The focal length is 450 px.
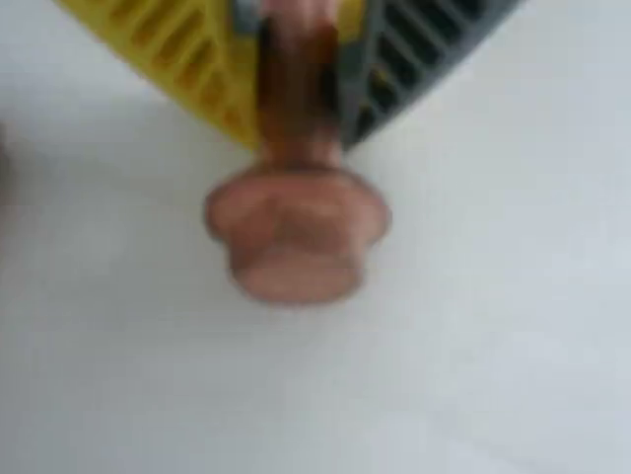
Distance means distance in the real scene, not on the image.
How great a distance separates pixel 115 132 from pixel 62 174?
0.021 metres

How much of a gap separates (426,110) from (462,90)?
1.1cm

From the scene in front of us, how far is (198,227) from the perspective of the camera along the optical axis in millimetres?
138

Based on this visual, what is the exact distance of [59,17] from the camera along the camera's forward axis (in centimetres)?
12.1

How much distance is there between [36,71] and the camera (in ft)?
0.413

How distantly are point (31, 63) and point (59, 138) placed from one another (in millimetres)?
21

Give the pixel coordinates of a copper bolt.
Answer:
[296,231]

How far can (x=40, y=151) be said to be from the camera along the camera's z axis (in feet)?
0.435

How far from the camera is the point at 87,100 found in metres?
0.128

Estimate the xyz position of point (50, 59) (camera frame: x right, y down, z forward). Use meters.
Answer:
(-0.070, -0.047, 0.125)

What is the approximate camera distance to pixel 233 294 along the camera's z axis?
0.145 meters

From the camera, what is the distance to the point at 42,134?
0.131 m

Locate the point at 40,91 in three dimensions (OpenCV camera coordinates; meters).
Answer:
(-0.075, -0.040, 0.127)

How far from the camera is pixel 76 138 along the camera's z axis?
0.430 feet

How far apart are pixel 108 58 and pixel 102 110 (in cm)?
1.4
